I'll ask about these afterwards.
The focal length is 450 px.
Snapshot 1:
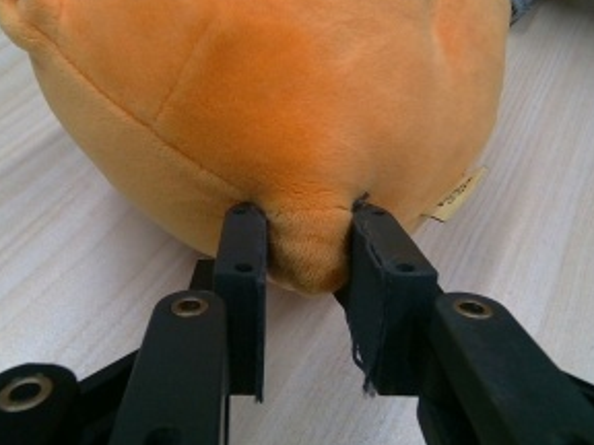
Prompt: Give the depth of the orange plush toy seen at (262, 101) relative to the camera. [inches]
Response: about 3.9 in

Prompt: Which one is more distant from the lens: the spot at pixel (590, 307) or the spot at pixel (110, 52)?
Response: the spot at pixel (590, 307)

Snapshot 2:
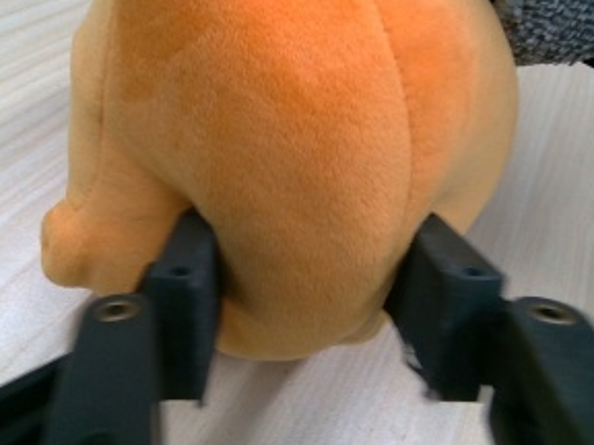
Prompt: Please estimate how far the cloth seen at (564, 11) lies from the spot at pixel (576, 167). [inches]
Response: about 6.1 in

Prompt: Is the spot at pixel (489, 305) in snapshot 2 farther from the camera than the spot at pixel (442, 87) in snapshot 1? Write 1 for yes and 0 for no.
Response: 0

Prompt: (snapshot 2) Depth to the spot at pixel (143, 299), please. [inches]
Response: about 2.7 in

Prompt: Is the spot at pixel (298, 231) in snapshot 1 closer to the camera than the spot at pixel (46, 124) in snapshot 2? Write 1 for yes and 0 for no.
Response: 1

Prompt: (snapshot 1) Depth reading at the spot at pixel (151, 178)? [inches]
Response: about 3.8 in

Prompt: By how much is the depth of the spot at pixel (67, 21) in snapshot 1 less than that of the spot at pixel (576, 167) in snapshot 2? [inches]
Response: 6.9 in

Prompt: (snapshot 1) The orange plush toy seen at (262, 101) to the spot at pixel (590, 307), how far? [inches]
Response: about 5.7 in

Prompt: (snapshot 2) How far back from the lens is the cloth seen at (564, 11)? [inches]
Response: about 5.2 in

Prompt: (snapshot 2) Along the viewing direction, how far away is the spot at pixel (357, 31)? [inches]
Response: about 2.8 in

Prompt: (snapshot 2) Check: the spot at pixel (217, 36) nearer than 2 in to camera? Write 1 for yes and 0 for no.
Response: 0

